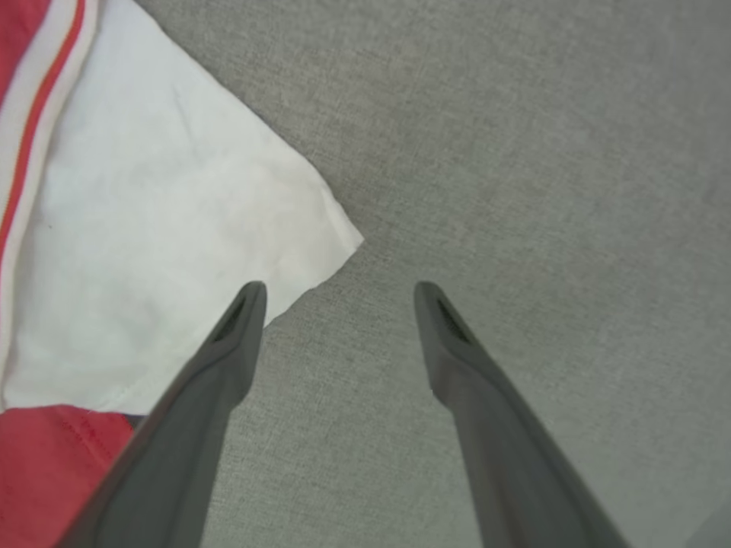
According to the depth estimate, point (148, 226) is 0.135 m from the camera.
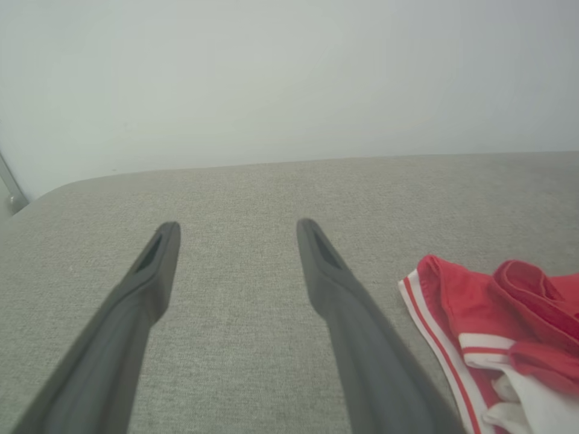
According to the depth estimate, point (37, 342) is 0.204 m from the camera.
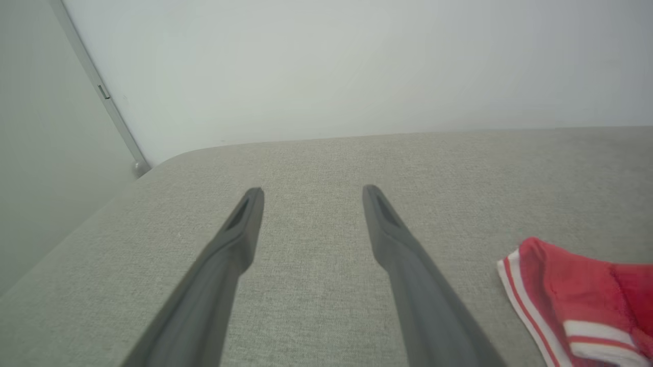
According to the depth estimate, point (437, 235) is 0.227 m from the camera.
